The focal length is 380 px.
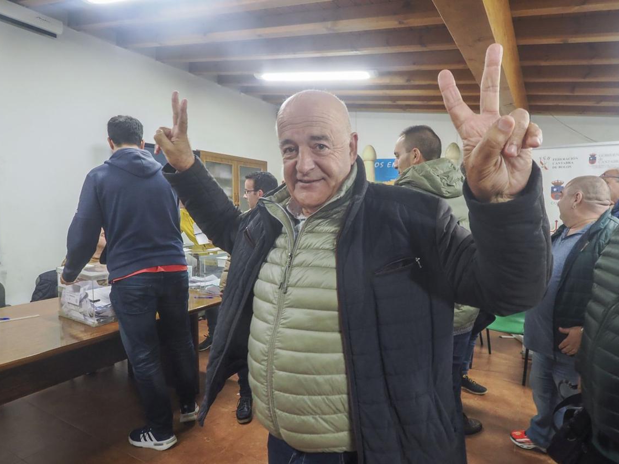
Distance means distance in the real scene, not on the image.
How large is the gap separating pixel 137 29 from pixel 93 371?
12.1 feet

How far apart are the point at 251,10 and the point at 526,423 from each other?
154 inches

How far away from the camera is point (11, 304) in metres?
3.54

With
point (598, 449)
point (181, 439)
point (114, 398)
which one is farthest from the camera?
point (114, 398)

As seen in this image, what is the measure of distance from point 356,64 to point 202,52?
1.92 metres

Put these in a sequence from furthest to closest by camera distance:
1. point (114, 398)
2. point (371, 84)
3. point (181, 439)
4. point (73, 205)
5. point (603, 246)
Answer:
point (371, 84) → point (73, 205) → point (114, 398) → point (181, 439) → point (603, 246)

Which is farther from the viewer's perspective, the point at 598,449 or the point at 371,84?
the point at 371,84

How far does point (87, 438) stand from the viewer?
2230 mm

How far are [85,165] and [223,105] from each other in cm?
248

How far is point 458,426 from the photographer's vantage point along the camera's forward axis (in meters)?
0.90

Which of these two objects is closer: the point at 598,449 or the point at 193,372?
the point at 598,449

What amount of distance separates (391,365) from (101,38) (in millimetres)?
4873

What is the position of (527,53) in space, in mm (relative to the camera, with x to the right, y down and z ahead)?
(2152, -1765, 3714)

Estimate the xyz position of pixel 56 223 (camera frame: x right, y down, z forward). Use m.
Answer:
(-2.63, -0.09, 3.88)

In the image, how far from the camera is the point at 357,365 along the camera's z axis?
0.83 metres

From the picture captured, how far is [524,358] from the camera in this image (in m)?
3.14

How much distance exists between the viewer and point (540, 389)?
2.12 meters

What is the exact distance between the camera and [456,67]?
4165 mm

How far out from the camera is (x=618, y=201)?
2624mm

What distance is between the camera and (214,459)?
2.07m

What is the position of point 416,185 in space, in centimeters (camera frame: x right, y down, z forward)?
(50, -21, 173)

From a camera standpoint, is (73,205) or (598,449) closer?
(598,449)

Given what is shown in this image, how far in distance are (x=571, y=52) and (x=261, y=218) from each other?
157 inches
